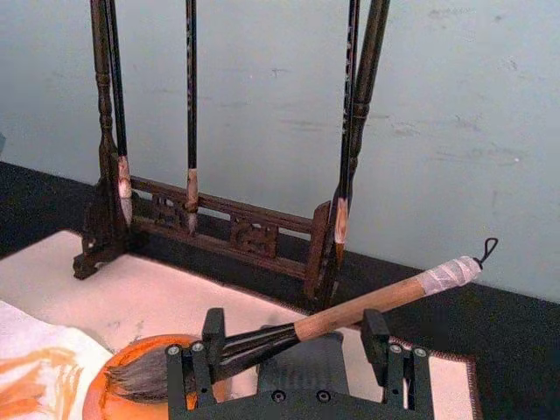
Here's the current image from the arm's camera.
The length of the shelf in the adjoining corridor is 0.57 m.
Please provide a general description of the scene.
A dark carved wooden stand with brushes hanging from it is positioned against a pale blue-grey wall. In front of it, a black two-fingered gripper is positioned at a large brush whose dark bristles lie over an orange dish. A white sheet with orange marks rests nearby on a pale mat.
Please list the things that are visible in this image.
The image shows a dark wooden stand, hanging brushes, a large brush with a wooden handle, an orange dish, a painted white sheet, a pale mat and a black gripper.
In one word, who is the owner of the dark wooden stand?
Unknown.
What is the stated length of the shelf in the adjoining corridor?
It is 0.57 m.
Can you tell how far the brush near (298,328) is from the camera?
Its depth is about 219 millimetres.
